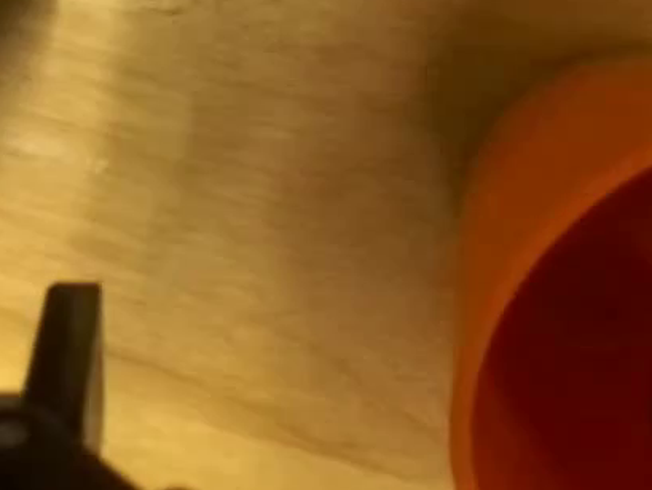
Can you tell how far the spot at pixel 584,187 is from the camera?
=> roughly 0.133 meters
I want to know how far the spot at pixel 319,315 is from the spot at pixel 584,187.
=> roughly 0.105 meters
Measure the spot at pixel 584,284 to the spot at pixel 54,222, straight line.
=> roughly 0.101 meters
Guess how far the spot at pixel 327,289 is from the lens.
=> roughly 0.230 meters
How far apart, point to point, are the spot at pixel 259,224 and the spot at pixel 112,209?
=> roughly 0.029 meters
